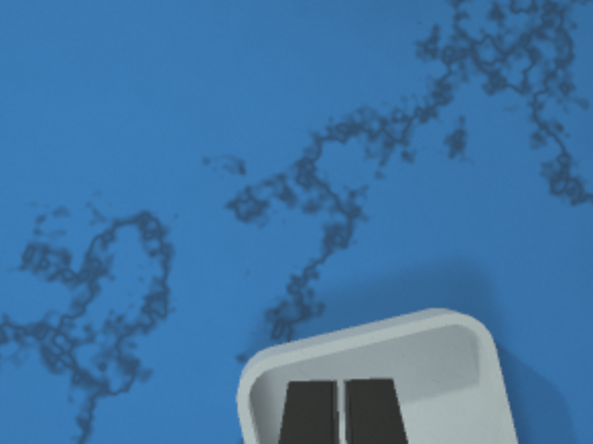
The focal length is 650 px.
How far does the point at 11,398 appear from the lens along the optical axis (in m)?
0.177

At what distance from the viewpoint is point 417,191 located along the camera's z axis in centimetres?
18.5

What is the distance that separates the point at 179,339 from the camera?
0.590 feet

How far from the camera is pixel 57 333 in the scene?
0.585ft

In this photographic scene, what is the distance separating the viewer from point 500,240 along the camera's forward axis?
0.608ft
